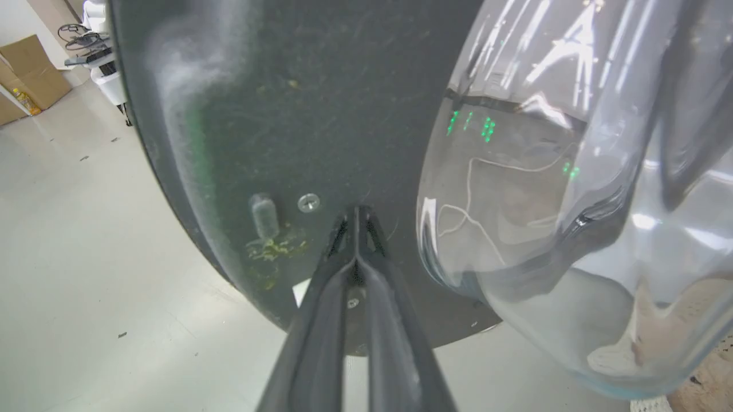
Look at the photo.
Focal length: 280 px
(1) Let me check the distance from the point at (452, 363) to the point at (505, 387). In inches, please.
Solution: 3.7 in
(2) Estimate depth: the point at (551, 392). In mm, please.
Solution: 446 mm
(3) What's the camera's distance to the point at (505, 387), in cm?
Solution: 46.8 cm
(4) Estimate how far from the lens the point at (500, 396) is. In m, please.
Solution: 0.462 m
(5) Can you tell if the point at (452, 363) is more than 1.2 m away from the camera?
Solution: no
